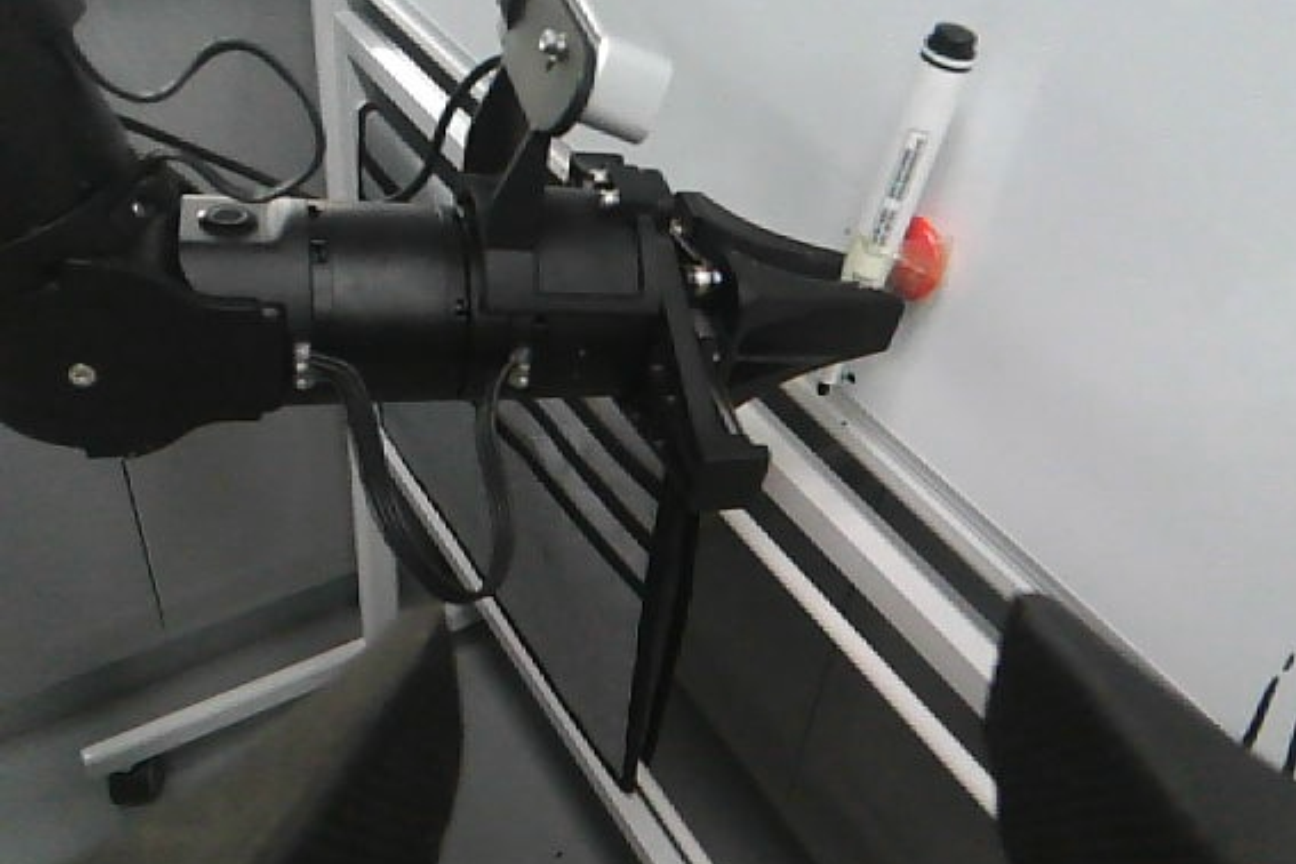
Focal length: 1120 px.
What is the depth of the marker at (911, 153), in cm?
34.7
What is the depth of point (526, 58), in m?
0.29
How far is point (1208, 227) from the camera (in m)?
0.28
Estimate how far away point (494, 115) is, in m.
0.31
